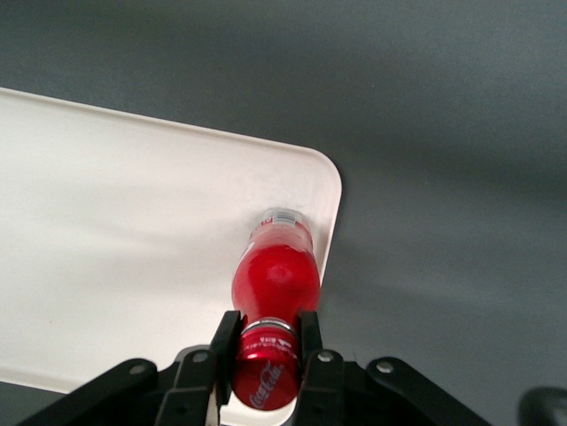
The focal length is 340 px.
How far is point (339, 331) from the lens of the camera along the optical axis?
0.315 metres

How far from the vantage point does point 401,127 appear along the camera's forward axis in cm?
29.0

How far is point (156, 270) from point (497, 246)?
306mm

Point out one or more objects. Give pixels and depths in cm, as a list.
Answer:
- small red coke bottle [275,271]: 16.5 cm

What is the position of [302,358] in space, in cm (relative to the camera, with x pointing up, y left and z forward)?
(-5.2, -0.5, 12.1)

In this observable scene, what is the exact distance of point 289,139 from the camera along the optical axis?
29.1 centimetres

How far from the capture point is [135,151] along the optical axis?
0.292 m

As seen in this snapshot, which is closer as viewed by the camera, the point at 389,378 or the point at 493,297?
the point at 389,378

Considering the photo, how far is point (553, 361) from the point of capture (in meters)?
0.316

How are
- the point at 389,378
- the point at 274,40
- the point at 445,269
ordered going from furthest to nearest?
the point at 445,269 > the point at 274,40 > the point at 389,378

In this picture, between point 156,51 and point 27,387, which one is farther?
point 27,387

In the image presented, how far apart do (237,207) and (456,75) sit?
0.707ft

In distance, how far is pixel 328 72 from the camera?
0.932ft

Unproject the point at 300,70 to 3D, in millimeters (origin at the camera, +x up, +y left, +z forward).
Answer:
(119, -11, 284)

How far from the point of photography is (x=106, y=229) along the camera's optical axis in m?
0.302

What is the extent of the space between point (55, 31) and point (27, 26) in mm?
23

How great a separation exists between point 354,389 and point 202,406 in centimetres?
4.3

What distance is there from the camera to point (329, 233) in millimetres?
300
